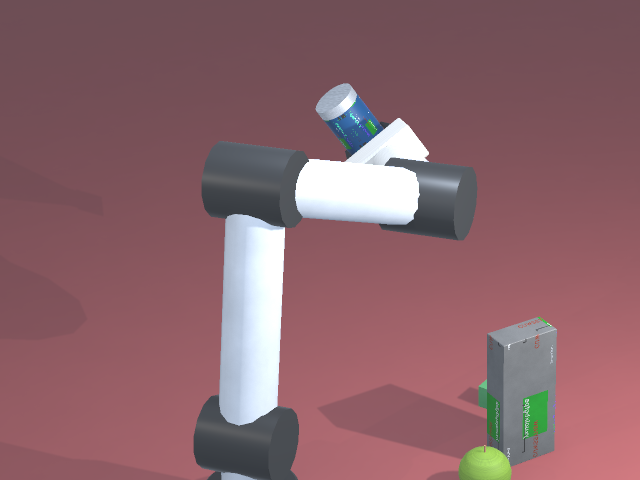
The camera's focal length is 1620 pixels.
**What distance separates the box near (522, 390) from the camera? Use metres. Format: JSON**
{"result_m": 2.18}

**Which is closer to where the photo was taken from, the spot at (287, 389) or the spot at (237, 411)? Format: JSON**
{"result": "spot at (237, 411)"}

**Could you figure out which of the spot at (458, 46) and the spot at (460, 410) is farther away? Format: JSON**
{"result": "spot at (458, 46)"}

**Depth to the spot at (215, 427), please. Use metres. Format: JSON**
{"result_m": 2.09}

